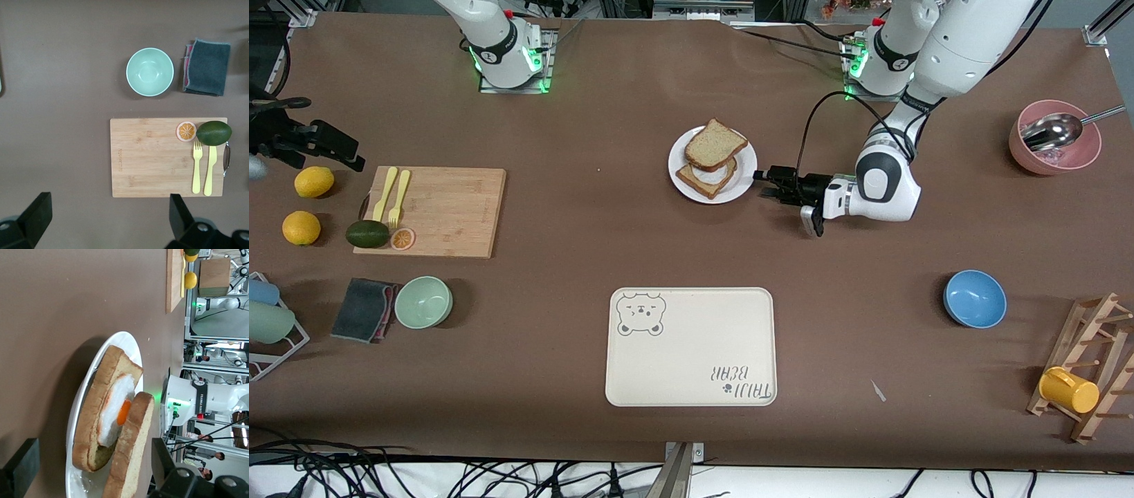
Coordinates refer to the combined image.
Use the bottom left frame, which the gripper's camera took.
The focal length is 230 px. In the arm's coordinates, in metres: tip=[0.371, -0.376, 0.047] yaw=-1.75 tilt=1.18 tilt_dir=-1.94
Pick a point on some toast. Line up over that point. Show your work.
Toast: at (96, 404)
Where the gripper would land: (33, 429)
Gap right in the image ≈ 0.062 m
Gap up in the image ≈ 0.000 m
Image right, in the arm's axes = (cos(yaw), sin(yaw)) = (cos(-1.75), sin(-1.75)) = (-0.178, -0.984)
Image up, in the arm's axes = (-sin(yaw), cos(yaw)) = (0.984, -0.178)
Move = gap right × image right + gap up × image up = 0.062 × (-0.178, -0.984) + 0.000 × (0.984, -0.178) = (-0.011, -0.061) m
Target = tip + move = (0.371, -0.376) + (-0.011, -0.061) = (0.360, -0.437) m
Distance to move = √((-0.011)² + (-0.061)²) = 0.062 m
Lined up before the move (within 0.02 m)? 0.062 ≥ 0.02, so no
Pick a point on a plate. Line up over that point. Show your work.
Plate: at (74, 421)
Where the gripper would land: (33, 429)
Gap right in the image ≈ 0.005 m
Gap up in the image ≈ 0.013 m
Image right, in the arm's axes = (cos(yaw), sin(yaw)) = (cos(-1.75), sin(-1.75)) = (-0.178, -0.984)
Image up, in the arm's axes = (-sin(yaw), cos(yaw)) = (0.984, -0.178)
Move = gap right × image right + gap up × image up = 0.005 × (-0.178, -0.984) + 0.013 × (0.984, -0.178) = (0.012, -0.007) m
Target = tip + move = (0.371, -0.376) + (0.012, -0.007) = (0.383, -0.383) m
Distance to move = √(0.012² + (-0.007)²) = 0.014 m
Lined up before the move (within 0.02 m)? 0.014 < 0.02, so yes
